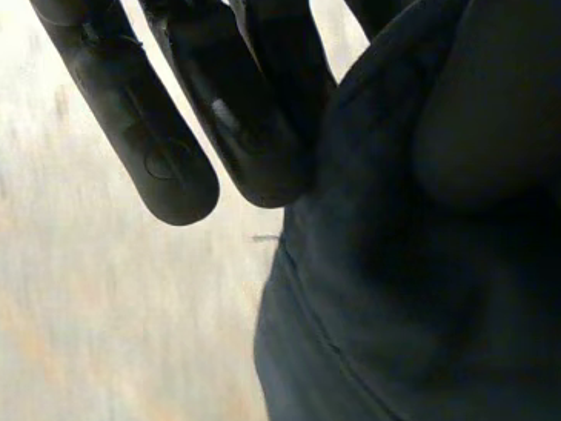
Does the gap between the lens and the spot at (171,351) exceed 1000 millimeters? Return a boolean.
False
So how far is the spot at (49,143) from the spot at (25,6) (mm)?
About 174 millimeters.
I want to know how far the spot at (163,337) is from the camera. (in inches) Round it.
23 inches.
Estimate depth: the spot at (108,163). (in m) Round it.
Looks like 0.64 meters.
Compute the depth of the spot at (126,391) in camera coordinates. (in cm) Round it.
That's 57 centimeters.
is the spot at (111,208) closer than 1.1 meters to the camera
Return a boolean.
True
